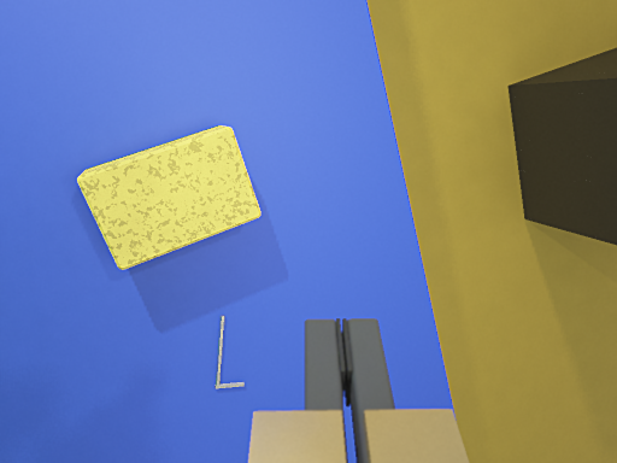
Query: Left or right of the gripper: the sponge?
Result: left
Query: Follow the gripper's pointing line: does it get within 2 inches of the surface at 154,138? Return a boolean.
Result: false
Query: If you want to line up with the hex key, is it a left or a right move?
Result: left
